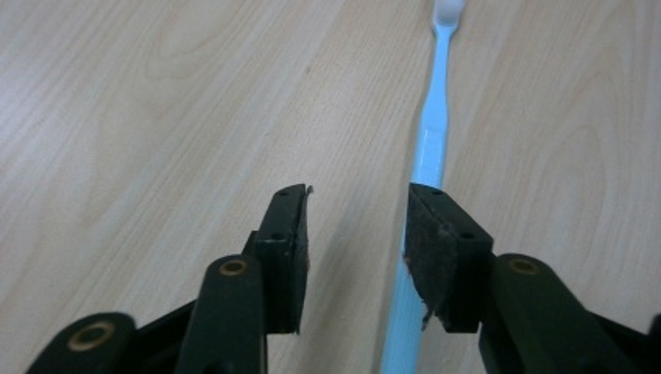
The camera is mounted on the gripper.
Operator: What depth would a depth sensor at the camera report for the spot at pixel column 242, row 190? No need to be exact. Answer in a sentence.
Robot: In camera coordinates, the spot at pixel column 242, row 190 has a depth of 148 mm.
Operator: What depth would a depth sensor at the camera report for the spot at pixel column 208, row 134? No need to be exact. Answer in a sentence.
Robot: In camera coordinates, the spot at pixel column 208, row 134 has a depth of 156 mm.
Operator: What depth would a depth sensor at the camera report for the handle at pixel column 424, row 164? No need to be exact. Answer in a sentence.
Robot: In camera coordinates, the handle at pixel column 424, row 164 has a depth of 144 mm.
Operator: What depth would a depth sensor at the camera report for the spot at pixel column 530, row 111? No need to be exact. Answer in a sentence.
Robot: In camera coordinates, the spot at pixel column 530, row 111 has a depth of 152 mm.
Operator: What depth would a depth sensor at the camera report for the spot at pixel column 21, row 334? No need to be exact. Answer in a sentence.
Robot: In camera coordinates, the spot at pixel column 21, row 334 has a depth of 136 mm.
